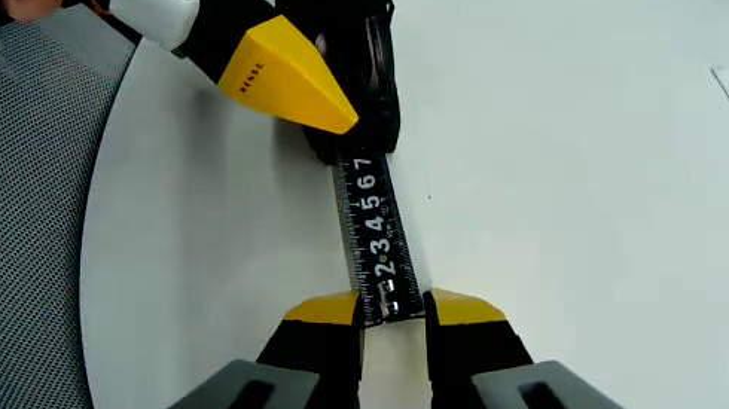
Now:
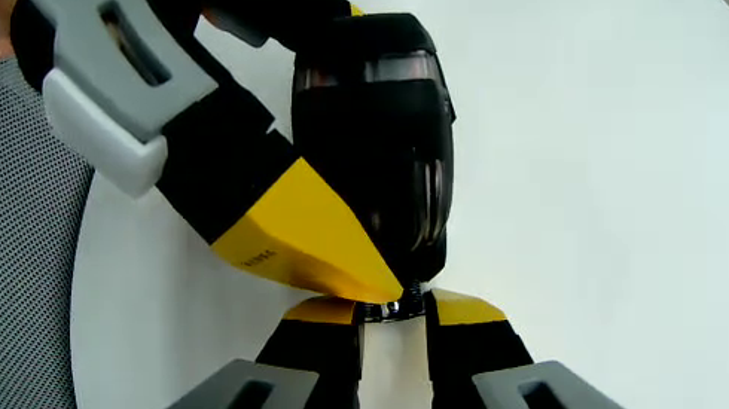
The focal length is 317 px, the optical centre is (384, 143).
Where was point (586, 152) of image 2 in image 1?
[536, 60]
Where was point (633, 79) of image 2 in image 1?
[582, 8]
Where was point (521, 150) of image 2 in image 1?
[475, 59]
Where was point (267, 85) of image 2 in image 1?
hidden
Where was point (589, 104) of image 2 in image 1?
[538, 26]
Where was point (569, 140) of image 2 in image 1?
[518, 51]
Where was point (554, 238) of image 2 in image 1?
[510, 123]
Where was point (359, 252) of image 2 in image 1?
[329, 80]
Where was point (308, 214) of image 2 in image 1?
[293, 45]
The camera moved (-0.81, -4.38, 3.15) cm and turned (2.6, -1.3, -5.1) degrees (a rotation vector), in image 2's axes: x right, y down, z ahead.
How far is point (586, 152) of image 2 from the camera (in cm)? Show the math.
Match in image 1: (536, 60)
Lens distortion: too large to triangulate
Estimated depth ≈ 16.0 cm
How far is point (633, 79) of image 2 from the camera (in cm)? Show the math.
Match in image 1: (582, 8)
Lens distortion: too large to triangulate
Estimated depth ≈ 19.5 cm
